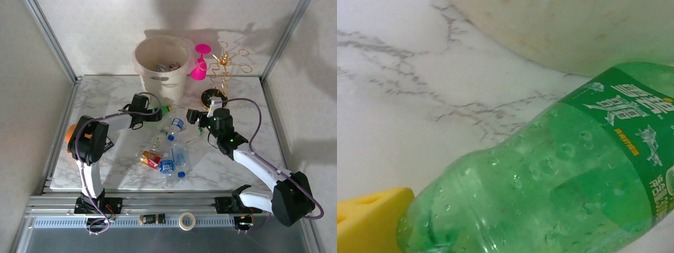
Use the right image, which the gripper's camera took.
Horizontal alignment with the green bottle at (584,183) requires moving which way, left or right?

right

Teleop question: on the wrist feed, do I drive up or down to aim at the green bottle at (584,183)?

up

